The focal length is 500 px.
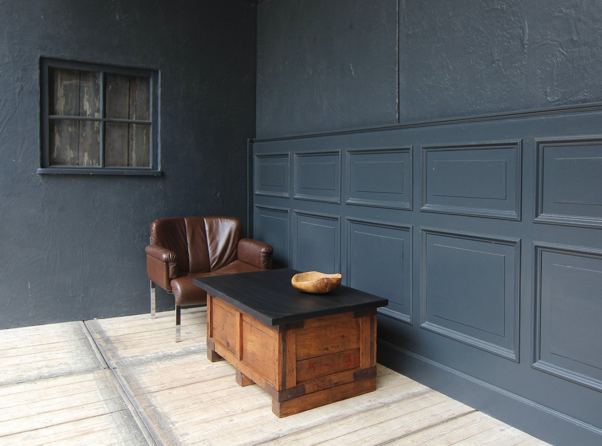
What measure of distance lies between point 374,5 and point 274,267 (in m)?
2.34

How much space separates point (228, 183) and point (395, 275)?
2.21 m

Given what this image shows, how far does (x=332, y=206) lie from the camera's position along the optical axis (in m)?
3.76

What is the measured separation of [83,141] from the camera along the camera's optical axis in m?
4.21

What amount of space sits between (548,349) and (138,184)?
3.42 metres

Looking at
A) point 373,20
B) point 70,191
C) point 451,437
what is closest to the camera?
point 451,437

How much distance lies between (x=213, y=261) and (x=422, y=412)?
2.31 meters

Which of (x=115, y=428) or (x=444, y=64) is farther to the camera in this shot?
(x=444, y=64)

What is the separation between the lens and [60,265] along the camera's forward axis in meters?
4.12

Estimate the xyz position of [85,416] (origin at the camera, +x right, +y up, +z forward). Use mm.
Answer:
(-1089, -978, 2549)

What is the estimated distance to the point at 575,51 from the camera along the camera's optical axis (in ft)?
7.39

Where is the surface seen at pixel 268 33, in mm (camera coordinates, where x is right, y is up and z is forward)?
(-304, 1776, 4719)

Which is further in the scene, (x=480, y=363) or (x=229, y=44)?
(x=229, y=44)

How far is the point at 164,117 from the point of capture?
14.7 ft

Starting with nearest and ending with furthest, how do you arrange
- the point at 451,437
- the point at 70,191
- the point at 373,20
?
the point at 451,437, the point at 373,20, the point at 70,191

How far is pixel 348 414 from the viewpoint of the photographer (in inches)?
102

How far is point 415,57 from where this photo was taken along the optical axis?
10.2 feet

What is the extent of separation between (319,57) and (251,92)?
44.3 inches

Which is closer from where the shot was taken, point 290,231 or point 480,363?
point 480,363

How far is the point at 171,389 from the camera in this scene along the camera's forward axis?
2879 millimetres

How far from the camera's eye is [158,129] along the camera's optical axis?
4477mm

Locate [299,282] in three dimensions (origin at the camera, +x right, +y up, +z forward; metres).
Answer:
(-0.01, -0.35, 2.96)

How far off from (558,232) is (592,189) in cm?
24
